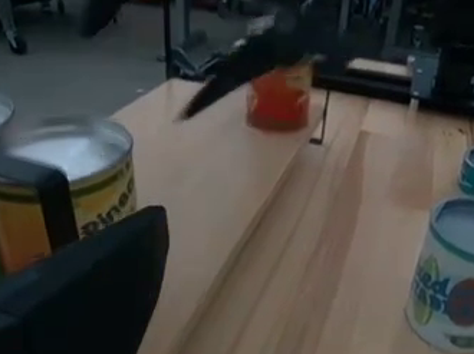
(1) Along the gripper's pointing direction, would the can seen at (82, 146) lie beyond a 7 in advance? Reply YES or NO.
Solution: NO
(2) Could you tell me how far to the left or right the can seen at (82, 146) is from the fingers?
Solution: left: 11.5 cm
